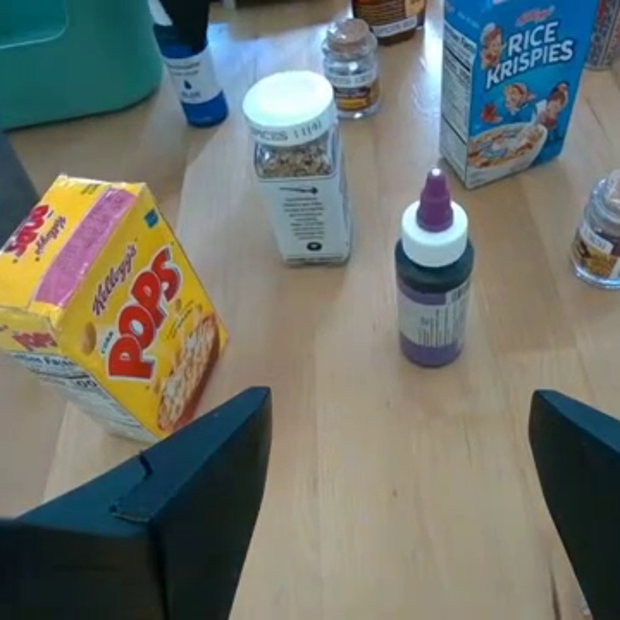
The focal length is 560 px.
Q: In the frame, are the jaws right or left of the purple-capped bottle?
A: Left
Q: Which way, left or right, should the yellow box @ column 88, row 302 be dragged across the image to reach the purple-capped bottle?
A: Right
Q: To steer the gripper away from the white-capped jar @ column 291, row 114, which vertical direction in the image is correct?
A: Down
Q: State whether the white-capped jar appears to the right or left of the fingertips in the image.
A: Left
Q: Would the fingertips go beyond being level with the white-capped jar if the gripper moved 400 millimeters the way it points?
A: Yes
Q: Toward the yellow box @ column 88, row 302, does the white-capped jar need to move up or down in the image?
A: Down
